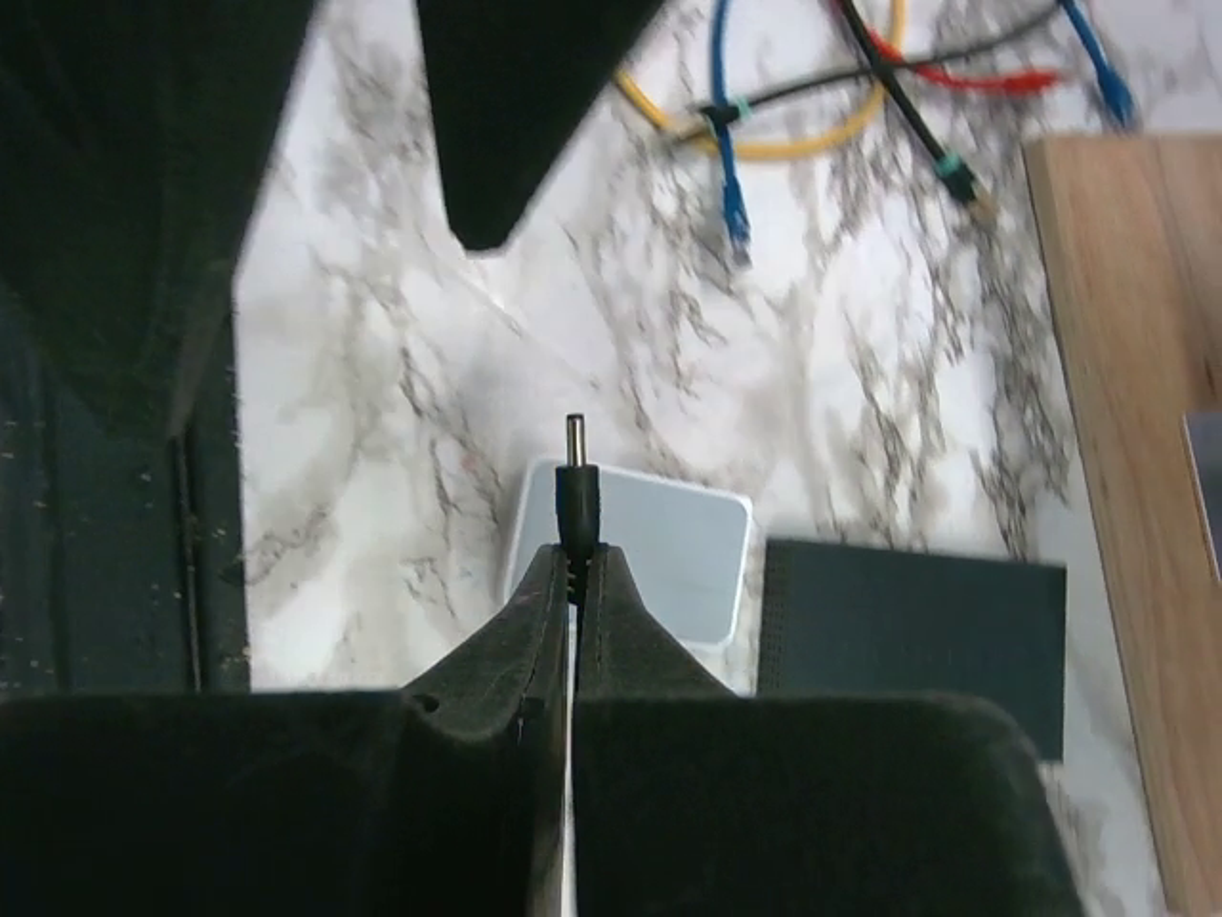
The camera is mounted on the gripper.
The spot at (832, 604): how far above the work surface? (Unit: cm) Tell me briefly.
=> Its height is 2.5 cm.
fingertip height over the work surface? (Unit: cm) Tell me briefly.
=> The tips are 18.2 cm up.
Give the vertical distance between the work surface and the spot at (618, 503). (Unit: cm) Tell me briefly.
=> Its height is 2.3 cm.
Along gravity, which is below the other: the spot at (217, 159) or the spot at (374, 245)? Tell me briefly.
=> The spot at (374, 245) is lower.
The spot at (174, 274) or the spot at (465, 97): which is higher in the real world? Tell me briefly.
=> The spot at (174, 274) is higher.
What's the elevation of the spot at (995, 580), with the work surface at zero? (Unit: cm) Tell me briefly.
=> It's 2.6 cm up.
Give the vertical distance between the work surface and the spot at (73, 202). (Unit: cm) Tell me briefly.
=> Its height is 24.8 cm.
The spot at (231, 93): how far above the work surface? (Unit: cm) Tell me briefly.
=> Its height is 26.4 cm.
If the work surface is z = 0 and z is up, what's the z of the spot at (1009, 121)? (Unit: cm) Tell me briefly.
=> It's 0.0 cm up.
